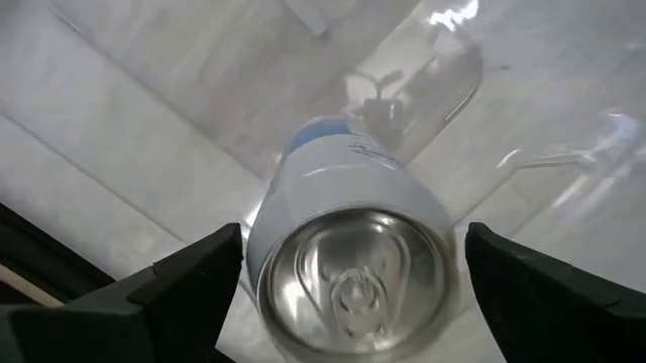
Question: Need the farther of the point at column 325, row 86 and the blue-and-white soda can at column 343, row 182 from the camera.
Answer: The point at column 325, row 86

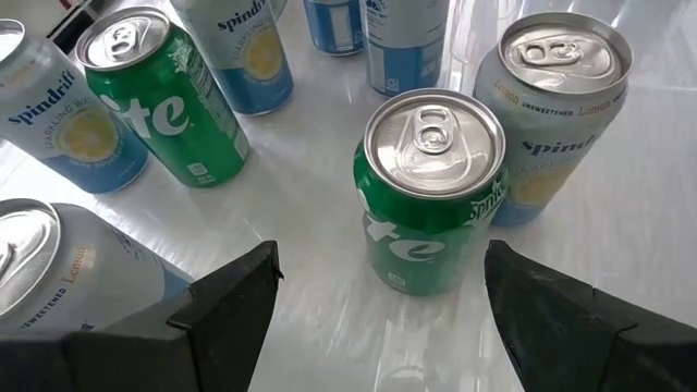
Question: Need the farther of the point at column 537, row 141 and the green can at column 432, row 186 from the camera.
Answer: The point at column 537, row 141

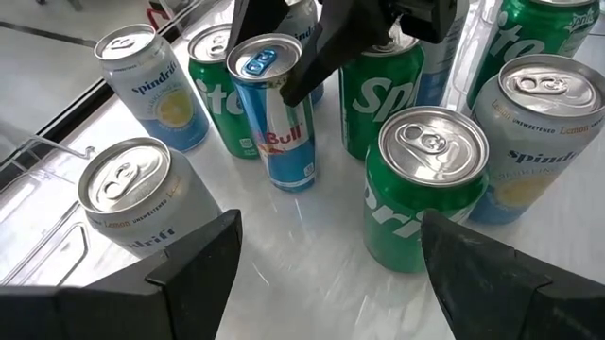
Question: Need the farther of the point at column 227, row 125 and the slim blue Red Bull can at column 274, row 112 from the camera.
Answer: The point at column 227, row 125

